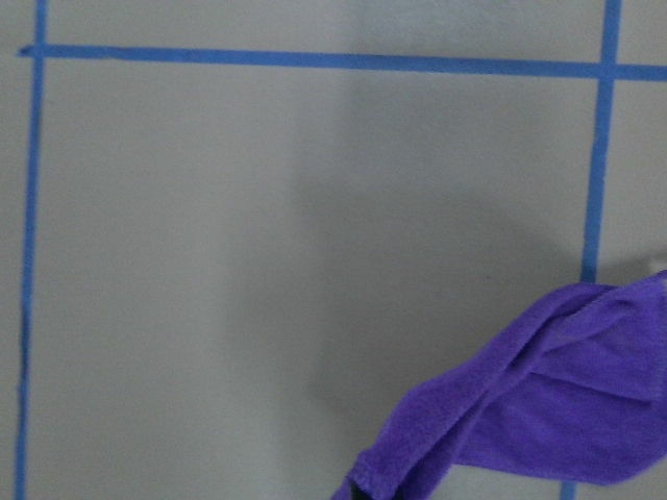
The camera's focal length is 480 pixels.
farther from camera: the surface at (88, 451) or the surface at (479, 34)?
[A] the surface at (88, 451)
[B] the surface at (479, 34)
A

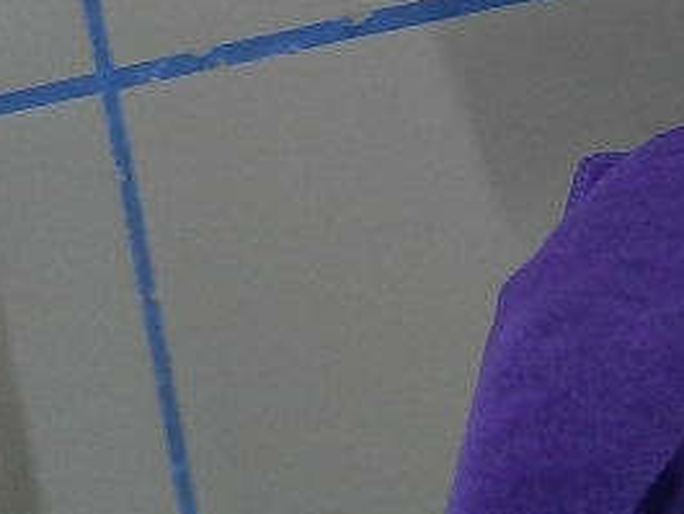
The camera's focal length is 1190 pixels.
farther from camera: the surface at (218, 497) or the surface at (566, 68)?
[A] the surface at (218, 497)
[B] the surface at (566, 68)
A

